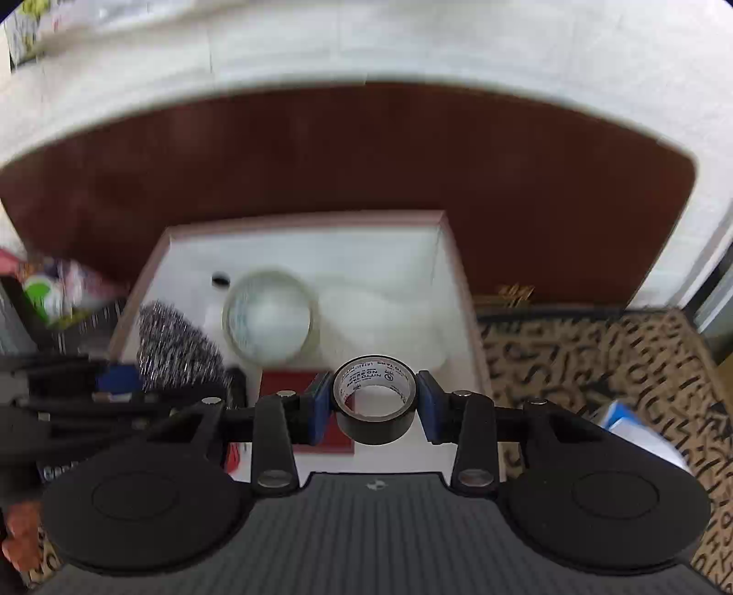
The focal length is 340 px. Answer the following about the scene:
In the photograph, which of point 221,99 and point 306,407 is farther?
point 221,99

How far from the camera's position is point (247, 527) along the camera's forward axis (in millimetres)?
44

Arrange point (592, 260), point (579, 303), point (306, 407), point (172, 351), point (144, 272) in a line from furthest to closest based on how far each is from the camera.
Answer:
point (579, 303) → point (592, 260) → point (144, 272) → point (172, 351) → point (306, 407)

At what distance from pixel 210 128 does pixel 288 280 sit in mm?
150

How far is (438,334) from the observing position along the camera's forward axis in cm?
31.6

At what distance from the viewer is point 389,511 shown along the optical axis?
4.7 centimetres

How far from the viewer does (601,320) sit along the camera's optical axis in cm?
36.6

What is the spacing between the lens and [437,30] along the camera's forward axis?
0.207 m

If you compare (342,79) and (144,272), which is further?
(144,272)

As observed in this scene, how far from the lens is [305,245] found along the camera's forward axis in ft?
1.012

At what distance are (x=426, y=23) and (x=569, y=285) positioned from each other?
12.63 inches

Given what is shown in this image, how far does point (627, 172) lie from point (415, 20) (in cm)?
24.0

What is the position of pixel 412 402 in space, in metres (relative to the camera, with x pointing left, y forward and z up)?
(-0.013, 0.120, -0.038)

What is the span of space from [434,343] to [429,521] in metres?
0.288

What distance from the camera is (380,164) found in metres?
0.264

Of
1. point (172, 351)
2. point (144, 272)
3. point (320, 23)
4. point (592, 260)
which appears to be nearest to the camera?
point (172, 351)

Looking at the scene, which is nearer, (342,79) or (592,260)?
(342,79)

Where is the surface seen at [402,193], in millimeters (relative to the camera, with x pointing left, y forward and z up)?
(-23, 284, 88)

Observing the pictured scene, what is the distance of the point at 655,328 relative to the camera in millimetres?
358

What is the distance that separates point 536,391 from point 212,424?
31.9 centimetres

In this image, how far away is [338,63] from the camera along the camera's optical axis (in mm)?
226

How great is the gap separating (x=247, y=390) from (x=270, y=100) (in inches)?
10.19

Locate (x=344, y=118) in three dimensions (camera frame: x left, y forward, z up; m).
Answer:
(0.024, 0.234, 0.136)
